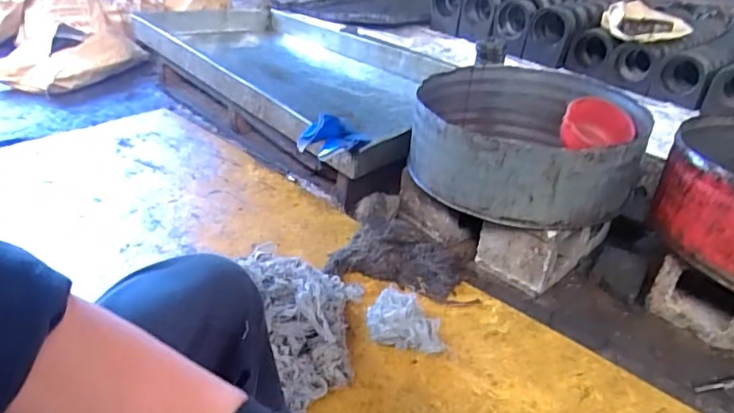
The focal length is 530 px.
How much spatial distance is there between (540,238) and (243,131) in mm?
1085

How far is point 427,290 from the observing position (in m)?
1.24

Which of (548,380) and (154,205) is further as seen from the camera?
(154,205)

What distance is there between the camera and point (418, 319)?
1.09 metres

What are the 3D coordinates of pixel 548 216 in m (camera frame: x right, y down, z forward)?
(0.387, 0.022, 1.146)

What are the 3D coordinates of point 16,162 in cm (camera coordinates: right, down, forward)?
(-111.7, -13.9, 169.0)

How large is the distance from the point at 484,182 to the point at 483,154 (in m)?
0.07

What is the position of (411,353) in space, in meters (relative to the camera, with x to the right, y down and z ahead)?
(0.090, 0.297, 1.080)

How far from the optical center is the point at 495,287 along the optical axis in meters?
1.27

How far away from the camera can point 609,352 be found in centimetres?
110.7

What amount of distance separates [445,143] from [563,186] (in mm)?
264

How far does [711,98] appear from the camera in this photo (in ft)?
7.67

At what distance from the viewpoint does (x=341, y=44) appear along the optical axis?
2.25 meters

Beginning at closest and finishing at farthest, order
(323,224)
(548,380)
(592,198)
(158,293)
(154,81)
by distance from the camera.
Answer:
(158,293), (548,380), (592,198), (323,224), (154,81)

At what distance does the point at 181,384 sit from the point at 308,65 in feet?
6.79

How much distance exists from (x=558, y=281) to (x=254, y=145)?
106.3cm

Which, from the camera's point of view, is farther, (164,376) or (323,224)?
(323,224)

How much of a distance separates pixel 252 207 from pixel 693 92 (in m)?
1.99

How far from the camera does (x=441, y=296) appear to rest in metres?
1.23

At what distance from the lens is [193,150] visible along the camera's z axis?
1764mm

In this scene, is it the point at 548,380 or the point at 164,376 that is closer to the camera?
the point at 164,376

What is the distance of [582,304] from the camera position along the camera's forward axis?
1.24 meters

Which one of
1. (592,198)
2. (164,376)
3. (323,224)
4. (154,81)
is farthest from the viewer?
(154,81)
